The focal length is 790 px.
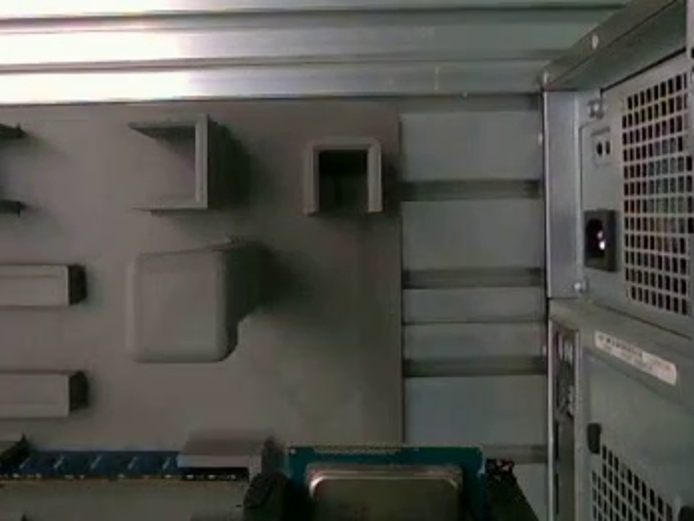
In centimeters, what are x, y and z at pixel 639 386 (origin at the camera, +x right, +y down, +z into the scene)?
(8.8, 3.7, 24.1)

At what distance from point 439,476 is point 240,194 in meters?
0.223

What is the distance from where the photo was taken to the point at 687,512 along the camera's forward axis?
0.683ft

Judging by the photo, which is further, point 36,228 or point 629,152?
point 36,228

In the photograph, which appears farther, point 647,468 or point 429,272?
point 429,272

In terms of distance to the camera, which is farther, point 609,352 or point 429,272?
point 429,272

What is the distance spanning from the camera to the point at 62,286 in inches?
13.50

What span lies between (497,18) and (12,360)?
0.268m

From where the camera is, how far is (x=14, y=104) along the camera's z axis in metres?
0.358

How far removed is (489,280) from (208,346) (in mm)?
178

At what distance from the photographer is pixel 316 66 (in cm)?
35.5

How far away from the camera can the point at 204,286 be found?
0.702 feet

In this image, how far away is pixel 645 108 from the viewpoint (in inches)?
10.49

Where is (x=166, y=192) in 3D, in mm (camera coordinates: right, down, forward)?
(-81, -31, 352)

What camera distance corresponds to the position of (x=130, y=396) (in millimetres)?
357

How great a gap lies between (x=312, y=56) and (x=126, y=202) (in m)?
0.107

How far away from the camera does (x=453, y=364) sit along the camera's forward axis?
0.362 m

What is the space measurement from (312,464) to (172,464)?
0.690 ft

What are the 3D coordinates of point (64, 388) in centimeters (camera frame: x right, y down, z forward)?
(-12.2, 5.5, 34.5)

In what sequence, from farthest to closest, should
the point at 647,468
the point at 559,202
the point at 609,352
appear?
the point at 559,202 > the point at 609,352 > the point at 647,468

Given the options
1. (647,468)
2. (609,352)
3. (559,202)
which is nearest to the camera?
(647,468)

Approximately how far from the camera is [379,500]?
0.150m

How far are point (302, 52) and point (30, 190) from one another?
0.453 feet
